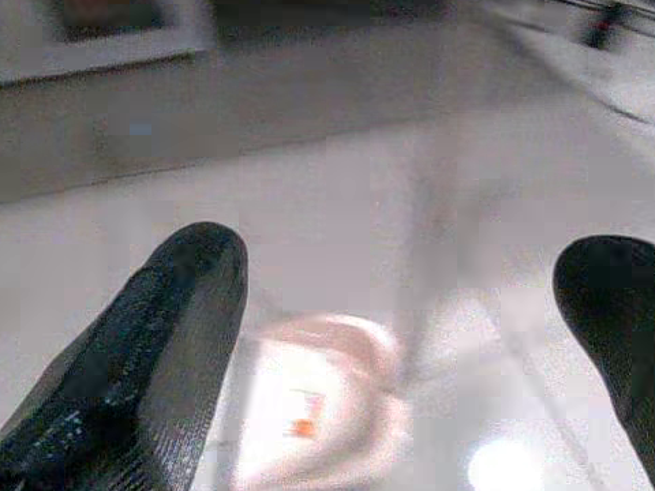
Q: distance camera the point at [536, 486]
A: 26.4in
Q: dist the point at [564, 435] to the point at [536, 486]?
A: 3.1in
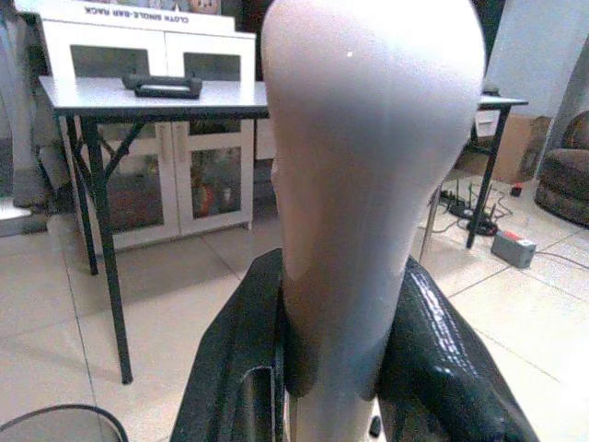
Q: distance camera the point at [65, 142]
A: 50.1in
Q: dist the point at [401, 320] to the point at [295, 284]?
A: 0.8in
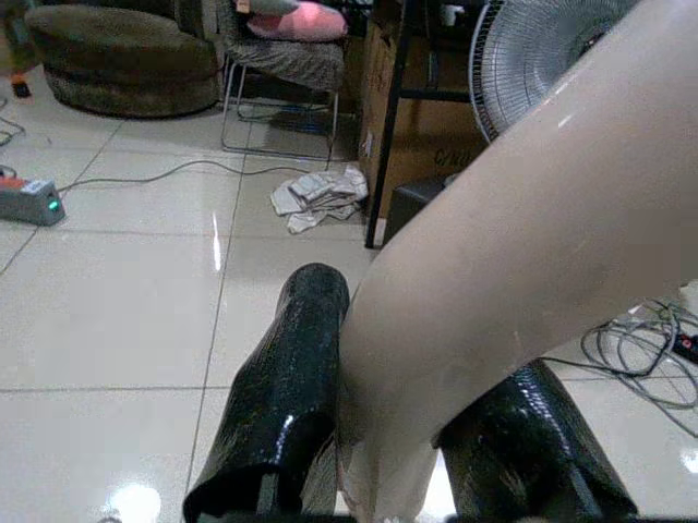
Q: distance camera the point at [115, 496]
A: 27.5in
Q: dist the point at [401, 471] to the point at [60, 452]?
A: 34.7in
